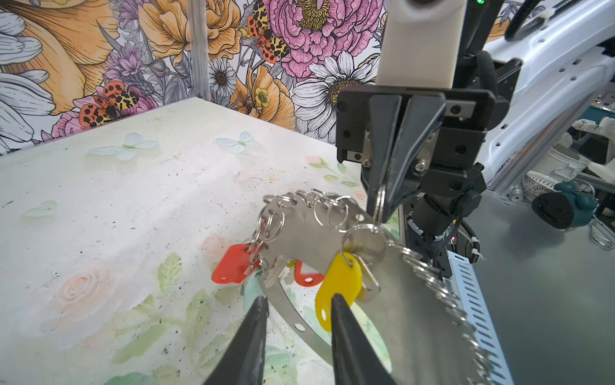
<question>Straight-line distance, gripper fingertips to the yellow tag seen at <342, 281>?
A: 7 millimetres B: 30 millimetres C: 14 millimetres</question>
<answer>B: 30 millimetres</answer>
